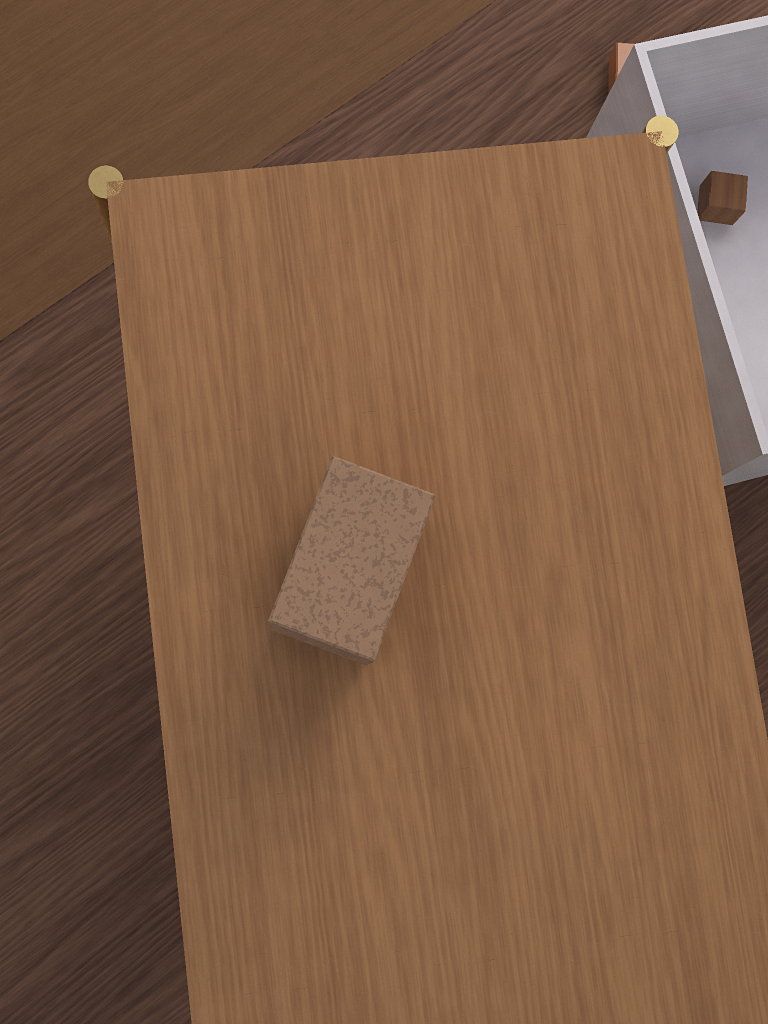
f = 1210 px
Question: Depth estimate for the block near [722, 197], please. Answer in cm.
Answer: 97.5

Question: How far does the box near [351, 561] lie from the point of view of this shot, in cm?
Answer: 41.4

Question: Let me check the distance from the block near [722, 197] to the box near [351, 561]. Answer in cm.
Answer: 68.5

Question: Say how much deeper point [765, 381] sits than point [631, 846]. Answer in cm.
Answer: 53.1

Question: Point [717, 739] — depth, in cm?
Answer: 46.3

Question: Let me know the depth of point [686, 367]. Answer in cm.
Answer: 48.5

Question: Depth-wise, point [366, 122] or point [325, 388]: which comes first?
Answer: point [325, 388]

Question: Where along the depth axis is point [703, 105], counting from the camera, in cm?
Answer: 96.1

